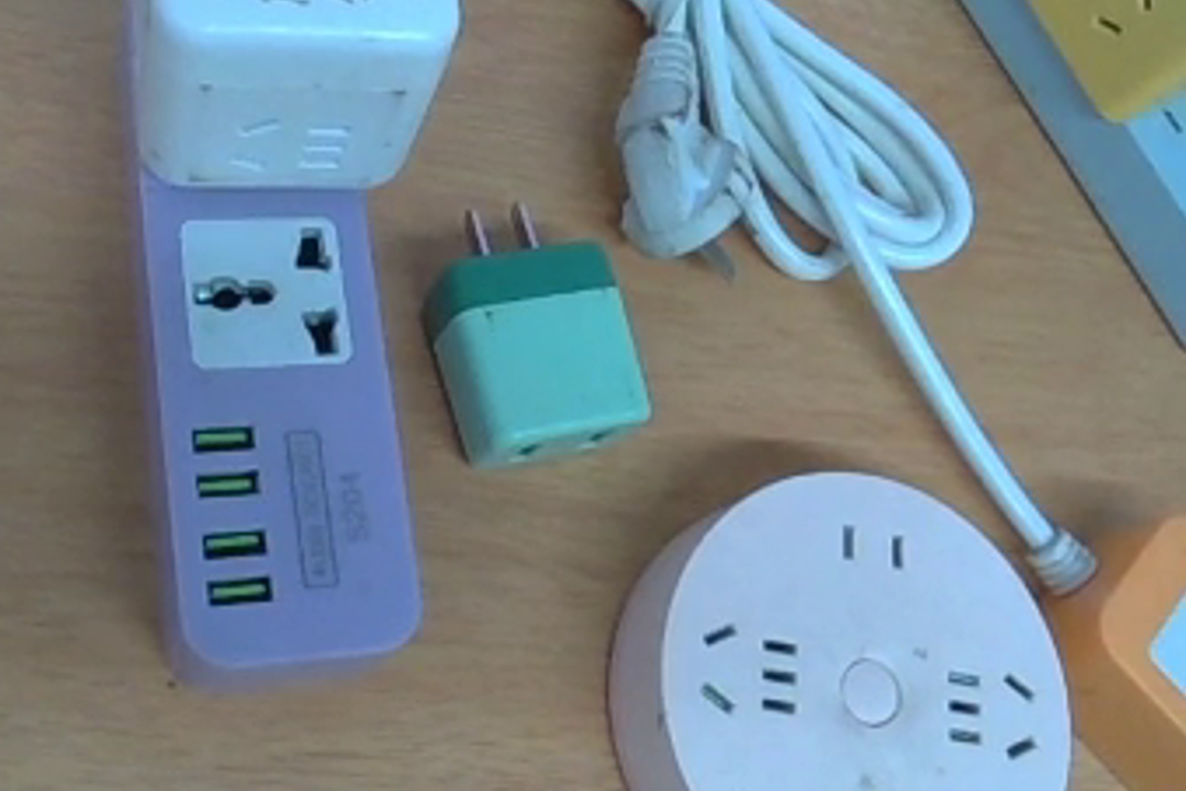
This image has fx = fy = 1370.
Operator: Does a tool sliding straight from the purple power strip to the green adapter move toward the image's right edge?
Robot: yes
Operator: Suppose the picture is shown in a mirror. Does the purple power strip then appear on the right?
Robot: yes
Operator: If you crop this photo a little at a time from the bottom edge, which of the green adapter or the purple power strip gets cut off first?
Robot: the purple power strip
